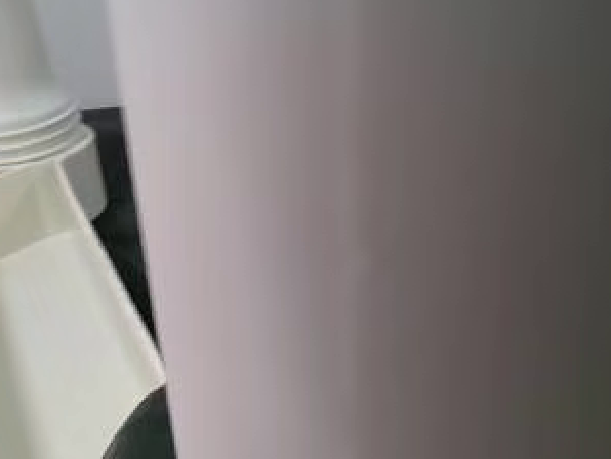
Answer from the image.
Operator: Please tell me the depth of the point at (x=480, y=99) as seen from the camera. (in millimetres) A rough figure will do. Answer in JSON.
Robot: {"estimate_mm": 39}
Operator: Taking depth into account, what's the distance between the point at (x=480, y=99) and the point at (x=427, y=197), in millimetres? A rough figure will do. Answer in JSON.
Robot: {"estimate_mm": 5}
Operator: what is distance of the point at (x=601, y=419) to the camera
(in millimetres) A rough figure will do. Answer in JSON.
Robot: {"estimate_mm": 46}
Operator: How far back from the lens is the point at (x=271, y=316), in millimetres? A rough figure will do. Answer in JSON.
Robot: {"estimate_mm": 48}
